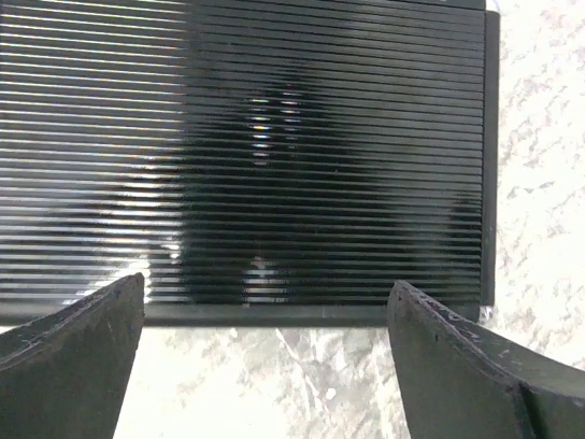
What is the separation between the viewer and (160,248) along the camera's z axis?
0.813 feet

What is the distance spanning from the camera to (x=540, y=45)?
0.37 m

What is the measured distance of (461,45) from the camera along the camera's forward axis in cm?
28.2

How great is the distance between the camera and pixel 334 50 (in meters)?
0.27

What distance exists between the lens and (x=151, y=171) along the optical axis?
9.79 inches

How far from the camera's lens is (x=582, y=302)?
36.0 cm

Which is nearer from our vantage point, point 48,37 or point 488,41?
point 48,37

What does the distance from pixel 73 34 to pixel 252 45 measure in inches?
3.73

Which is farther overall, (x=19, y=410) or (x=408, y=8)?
(x=408, y=8)

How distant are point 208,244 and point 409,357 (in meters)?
0.15

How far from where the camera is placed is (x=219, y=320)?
25.2 centimetres

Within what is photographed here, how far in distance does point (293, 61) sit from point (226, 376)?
0.678 ft

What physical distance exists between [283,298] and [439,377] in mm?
161

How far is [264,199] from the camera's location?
0.26 metres

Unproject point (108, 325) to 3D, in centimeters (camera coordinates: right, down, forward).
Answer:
(-4.8, 2.7, 11.8)

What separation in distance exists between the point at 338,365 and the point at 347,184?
0.14m

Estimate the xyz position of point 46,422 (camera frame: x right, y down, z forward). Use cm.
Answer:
(-4.8, 3.9, 8.7)

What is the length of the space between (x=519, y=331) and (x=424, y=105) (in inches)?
7.62

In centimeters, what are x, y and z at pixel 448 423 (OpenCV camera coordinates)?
(3.2, 4.2, 9.4)

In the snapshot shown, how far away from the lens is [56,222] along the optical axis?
0.785 feet

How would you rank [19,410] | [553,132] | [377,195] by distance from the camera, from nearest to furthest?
1. [19,410]
2. [377,195]
3. [553,132]

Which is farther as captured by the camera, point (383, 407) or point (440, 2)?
point (383, 407)

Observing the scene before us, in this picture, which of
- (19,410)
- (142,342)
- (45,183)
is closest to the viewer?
(19,410)
